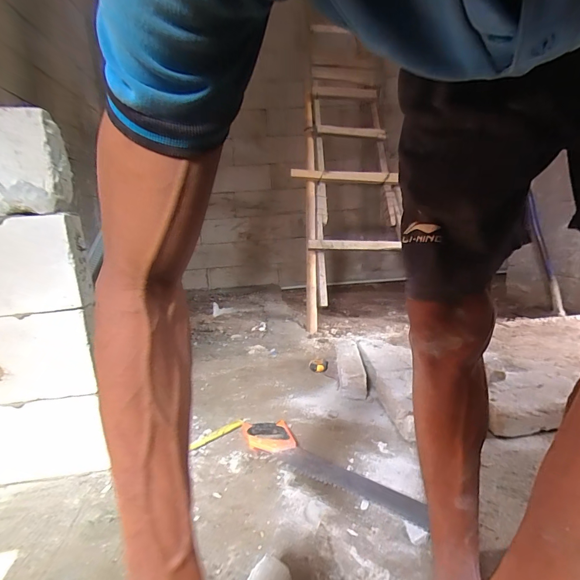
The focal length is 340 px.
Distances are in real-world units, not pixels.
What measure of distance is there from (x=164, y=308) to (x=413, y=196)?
28.4 cm

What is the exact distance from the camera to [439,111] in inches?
14.68

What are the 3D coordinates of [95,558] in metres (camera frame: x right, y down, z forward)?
(-0.363, 0.500, 0.635)

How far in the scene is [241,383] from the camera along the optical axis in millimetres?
1264

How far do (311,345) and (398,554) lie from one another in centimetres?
100.7

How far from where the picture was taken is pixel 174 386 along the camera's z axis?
0.897ft

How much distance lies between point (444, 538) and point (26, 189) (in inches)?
37.26

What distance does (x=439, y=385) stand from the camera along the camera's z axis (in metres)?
0.413

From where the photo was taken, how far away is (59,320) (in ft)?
2.537

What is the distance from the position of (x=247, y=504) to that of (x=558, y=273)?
2.171 metres

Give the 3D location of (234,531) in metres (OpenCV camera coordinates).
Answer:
(-0.108, 0.473, 0.668)

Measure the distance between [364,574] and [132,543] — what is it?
0.496 m

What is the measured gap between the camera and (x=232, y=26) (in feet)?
0.651

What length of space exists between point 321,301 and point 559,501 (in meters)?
1.758

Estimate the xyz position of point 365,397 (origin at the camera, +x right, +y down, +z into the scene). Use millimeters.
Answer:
(242, 347, 1095)

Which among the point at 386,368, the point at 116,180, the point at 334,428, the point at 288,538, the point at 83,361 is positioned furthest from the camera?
the point at 386,368

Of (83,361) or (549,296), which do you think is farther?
(549,296)

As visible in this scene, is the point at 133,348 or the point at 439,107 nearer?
the point at 133,348

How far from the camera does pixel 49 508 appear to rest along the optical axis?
2.477 feet

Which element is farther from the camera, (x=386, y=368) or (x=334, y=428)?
(x=386, y=368)

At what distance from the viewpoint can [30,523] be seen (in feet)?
2.351

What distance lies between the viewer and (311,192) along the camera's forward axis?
2.117 metres

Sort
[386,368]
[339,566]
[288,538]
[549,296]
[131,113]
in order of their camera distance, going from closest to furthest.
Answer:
[131,113] < [339,566] < [288,538] < [386,368] < [549,296]
